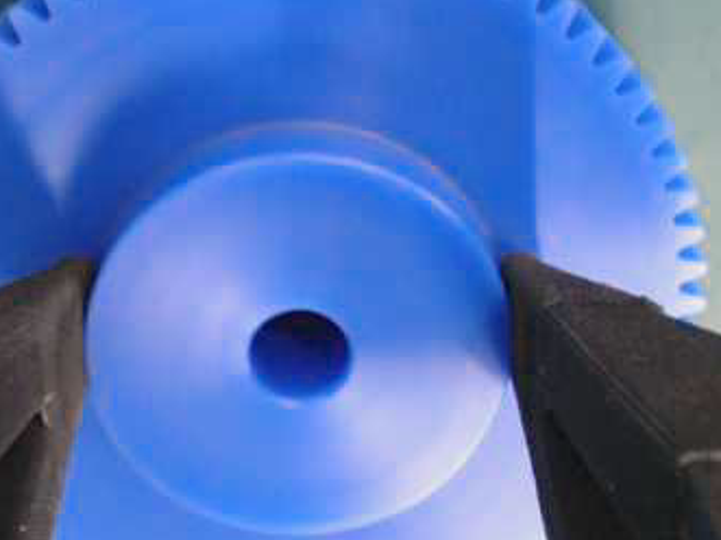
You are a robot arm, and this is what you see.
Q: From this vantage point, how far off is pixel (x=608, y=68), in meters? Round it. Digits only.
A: 0.16
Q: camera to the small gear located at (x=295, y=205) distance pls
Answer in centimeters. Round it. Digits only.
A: 15
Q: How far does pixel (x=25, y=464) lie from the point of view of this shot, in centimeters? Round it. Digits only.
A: 15
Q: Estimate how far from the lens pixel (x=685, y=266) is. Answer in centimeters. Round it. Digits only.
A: 17
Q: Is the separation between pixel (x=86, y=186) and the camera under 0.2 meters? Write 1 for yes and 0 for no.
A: 1
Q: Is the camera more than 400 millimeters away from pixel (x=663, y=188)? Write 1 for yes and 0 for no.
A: 0
